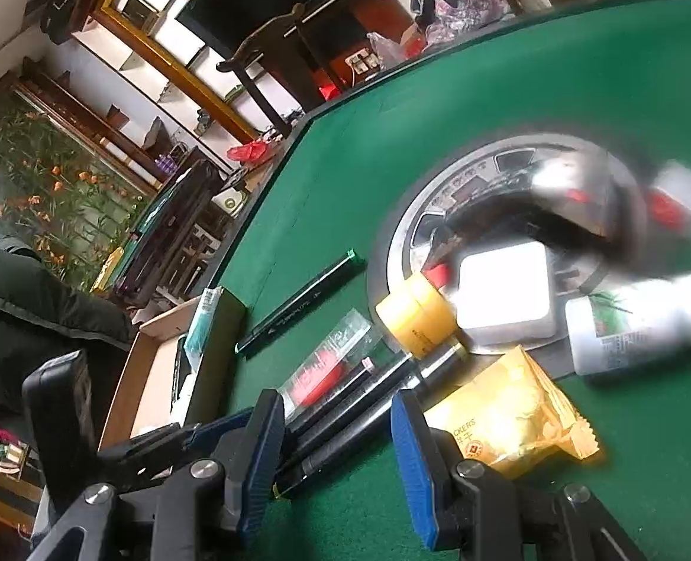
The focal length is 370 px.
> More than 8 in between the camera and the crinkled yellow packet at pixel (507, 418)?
nope
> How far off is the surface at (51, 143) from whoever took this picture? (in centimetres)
223.9 cm
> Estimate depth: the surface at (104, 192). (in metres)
2.603 m
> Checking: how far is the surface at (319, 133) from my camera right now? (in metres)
0.587 m
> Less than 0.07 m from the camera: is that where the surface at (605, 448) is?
nope
